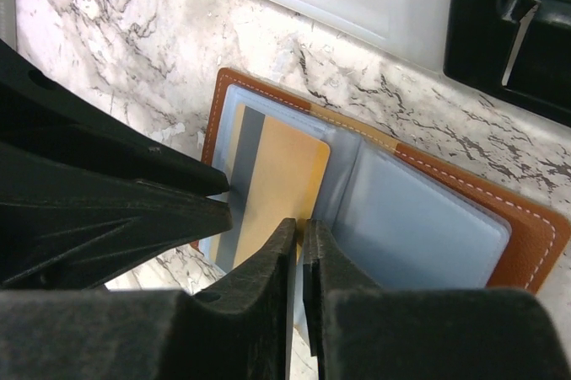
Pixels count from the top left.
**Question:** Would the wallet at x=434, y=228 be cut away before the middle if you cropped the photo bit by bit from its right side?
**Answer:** yes

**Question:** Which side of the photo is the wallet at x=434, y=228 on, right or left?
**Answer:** right

